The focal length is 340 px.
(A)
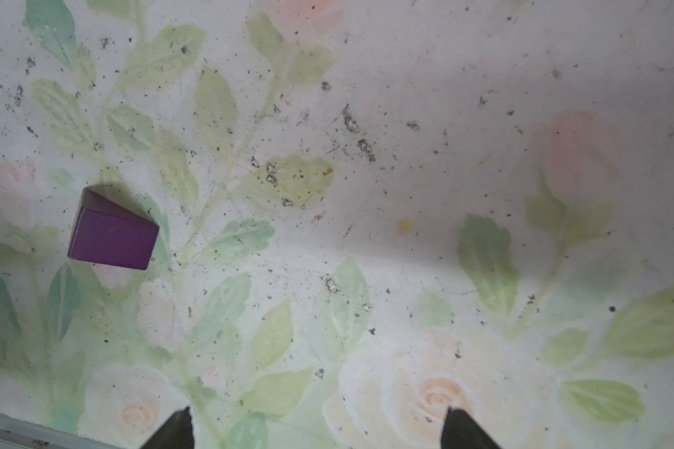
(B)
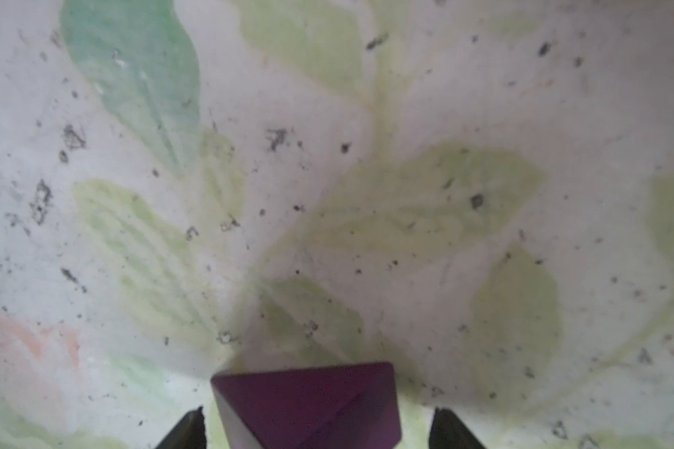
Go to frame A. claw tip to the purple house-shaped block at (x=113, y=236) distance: 17 cm
